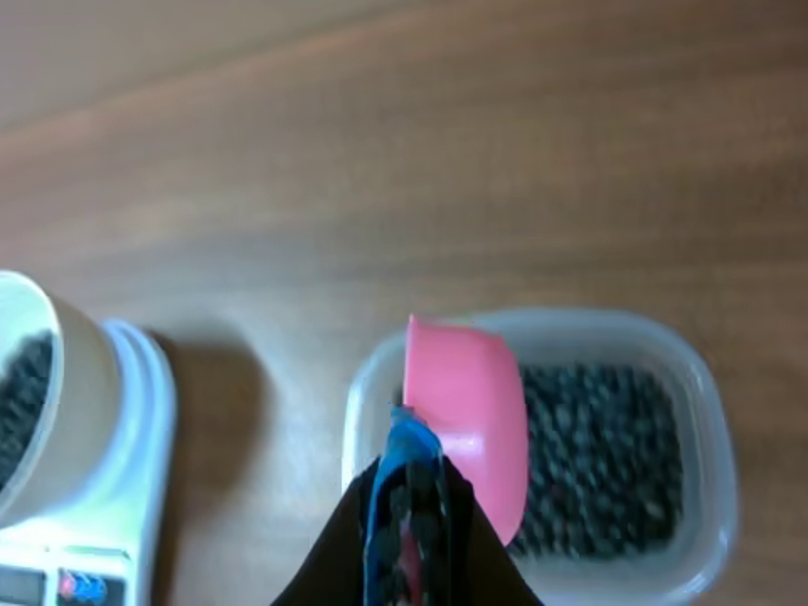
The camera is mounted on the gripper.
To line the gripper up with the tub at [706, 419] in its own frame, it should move 112 millimetres right and 56 millimetres down.
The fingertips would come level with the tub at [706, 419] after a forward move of 99 millimetres.
